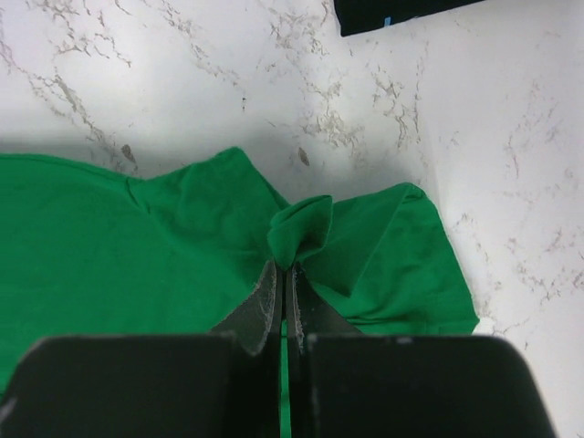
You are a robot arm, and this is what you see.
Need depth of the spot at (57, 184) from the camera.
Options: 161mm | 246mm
246mm
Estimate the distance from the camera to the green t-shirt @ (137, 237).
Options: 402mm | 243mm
243mm
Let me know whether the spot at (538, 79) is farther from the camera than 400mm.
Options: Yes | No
No
